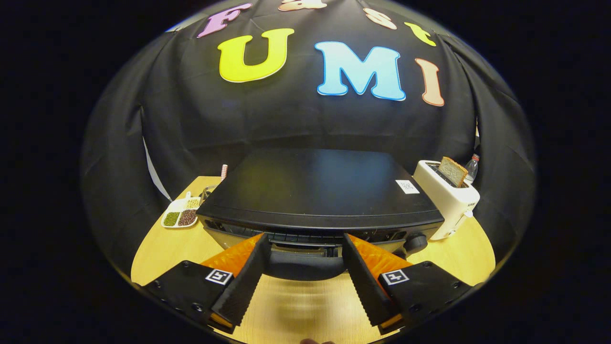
Quick one: the spot at [310, 151] or the spot at [419, 82], which is farther out from the camera? Answer in a sentence.
The spot at [419, 82] sits farther back.
Give me the depth of the spot at [293, 192]. Answer in a sentence.
The camera is 19.3 centimeters from the spot at [293, 192].
At what distance from the camera does the spot at [290, 153] appear? Answer in a sentence.
It's 31.5 centimeters away.
What's the depth to the spot at [323, 114]? Answer in a sentence.
The depth is 50.3 centimeters.
I'd like to know how much farther the spot at [356, 134] is than the spot at [338, 166] from where the camera is. Tell me briefly.
By about 27.9 centimeters.
